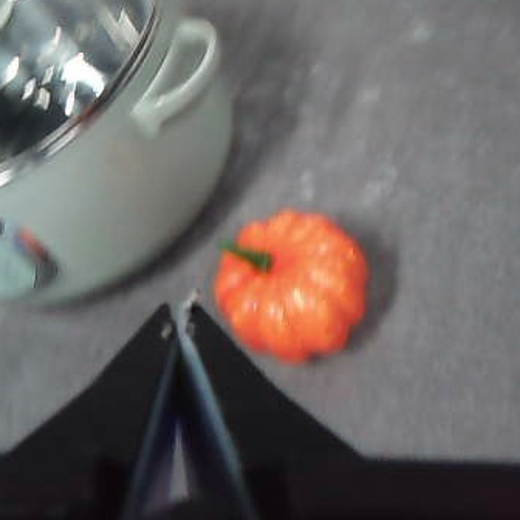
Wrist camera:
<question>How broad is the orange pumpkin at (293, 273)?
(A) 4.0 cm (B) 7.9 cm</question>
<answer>(B)</answer>
